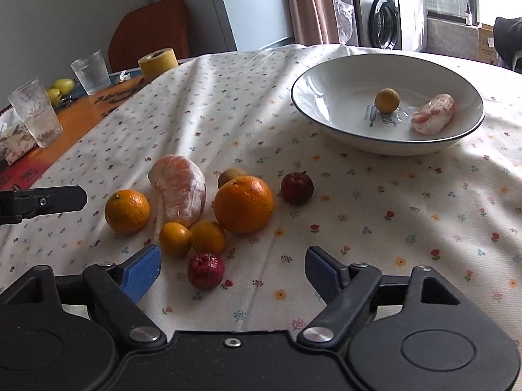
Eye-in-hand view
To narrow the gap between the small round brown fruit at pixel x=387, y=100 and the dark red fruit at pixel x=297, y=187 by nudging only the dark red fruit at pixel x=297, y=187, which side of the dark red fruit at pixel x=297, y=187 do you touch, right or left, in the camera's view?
Left.
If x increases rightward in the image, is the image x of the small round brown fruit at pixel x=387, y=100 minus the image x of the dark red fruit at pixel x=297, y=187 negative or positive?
Positive.
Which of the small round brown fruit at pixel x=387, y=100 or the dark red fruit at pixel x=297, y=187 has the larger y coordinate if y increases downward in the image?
The dark red fruit.
